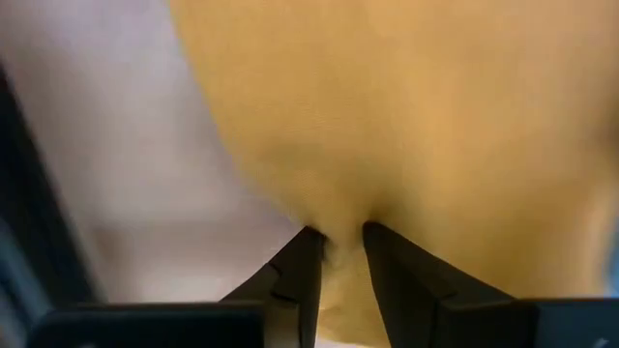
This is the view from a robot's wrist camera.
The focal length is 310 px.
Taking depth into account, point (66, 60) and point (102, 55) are 1.2 centimetres apart.
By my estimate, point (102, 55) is 9.9 centimetres from the camera.
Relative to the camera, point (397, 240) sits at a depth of 8.7 centimetres.
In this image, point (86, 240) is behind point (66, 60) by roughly 2.9 centimetres.
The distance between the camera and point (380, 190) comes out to 10.5 centimetres.
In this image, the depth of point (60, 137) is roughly 11.0 centimetres.
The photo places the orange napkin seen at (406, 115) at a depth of 9.5 centimetres.
